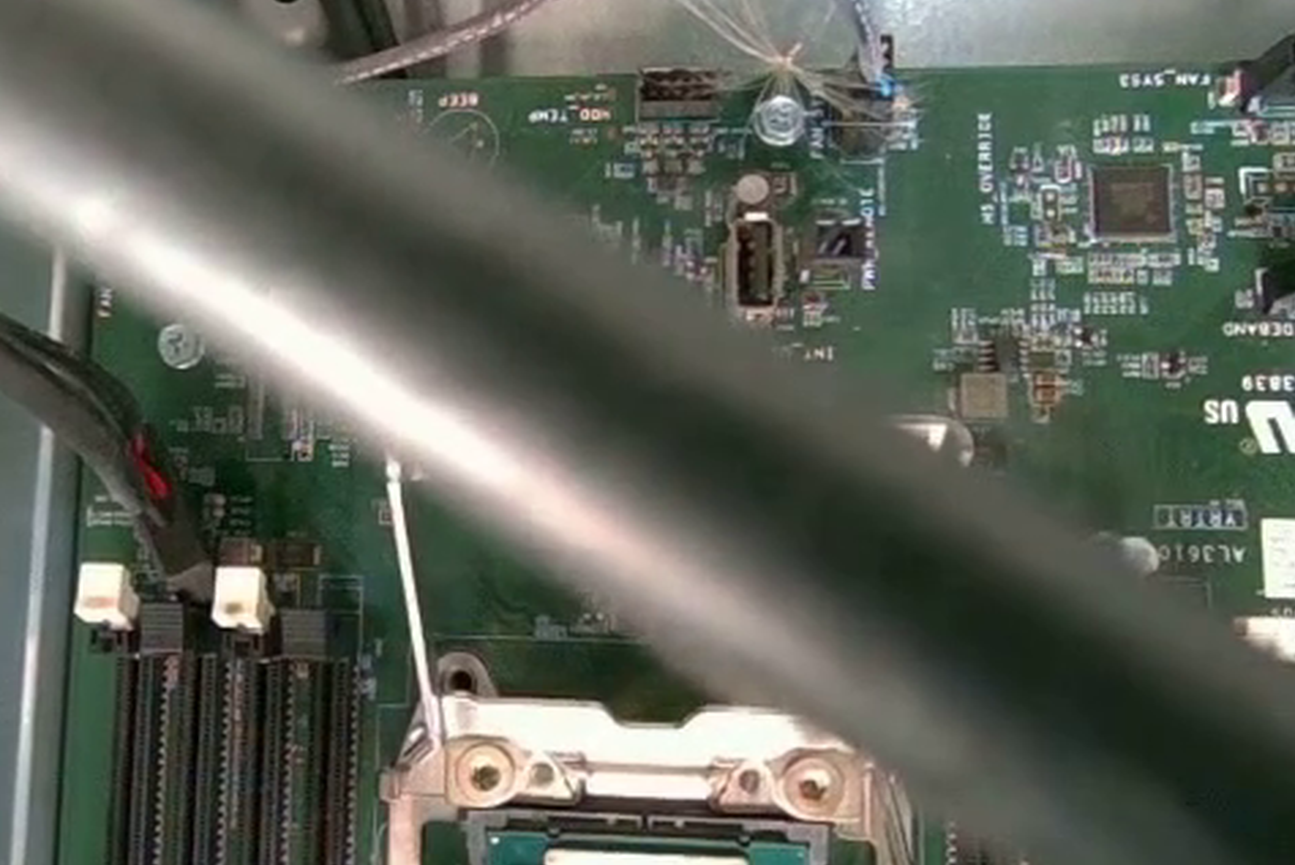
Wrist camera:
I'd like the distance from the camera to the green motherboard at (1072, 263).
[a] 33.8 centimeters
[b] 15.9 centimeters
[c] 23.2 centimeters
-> [b]
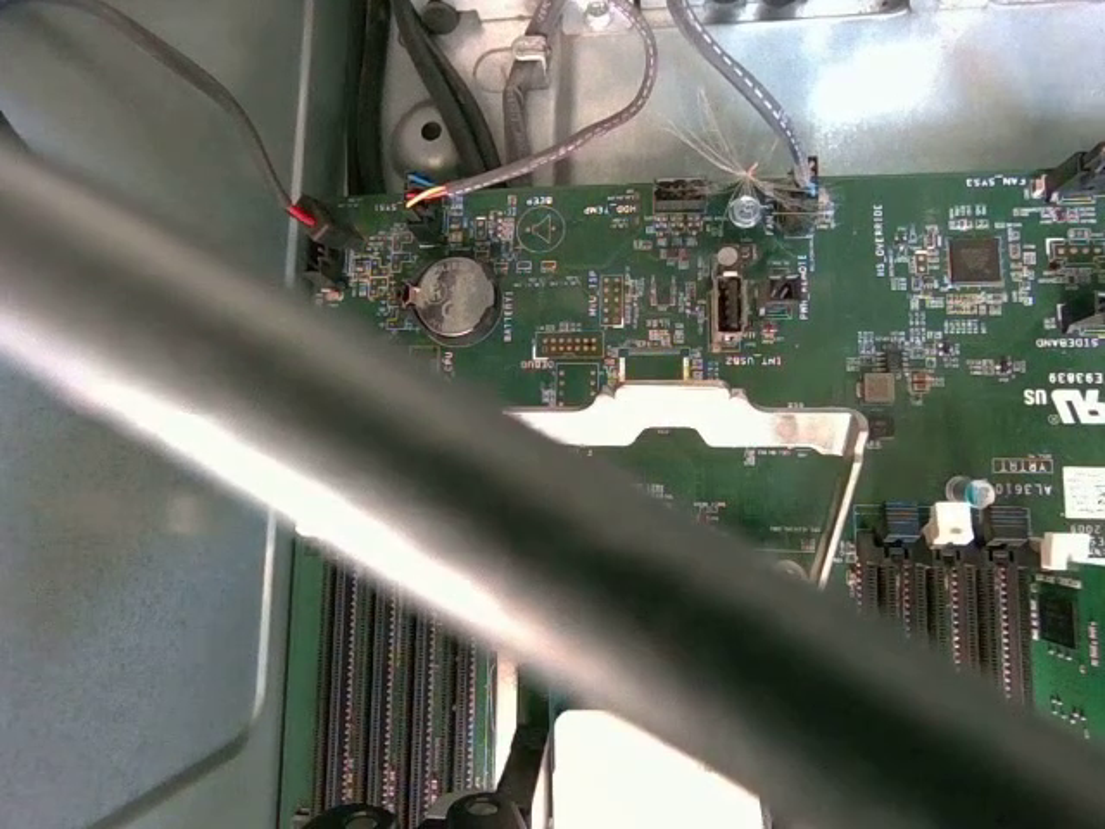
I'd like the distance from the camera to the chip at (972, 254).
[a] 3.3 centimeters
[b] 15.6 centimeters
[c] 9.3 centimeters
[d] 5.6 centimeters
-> [b]
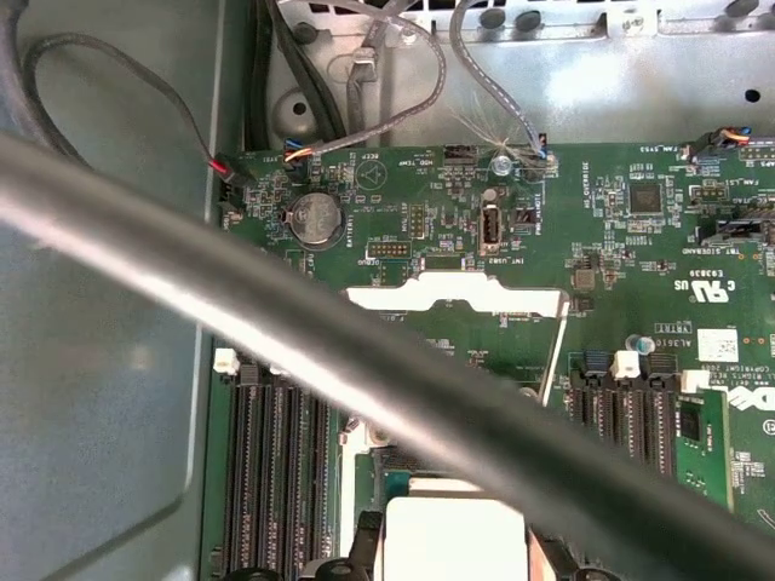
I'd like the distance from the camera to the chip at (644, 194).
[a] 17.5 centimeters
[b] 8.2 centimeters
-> [a]
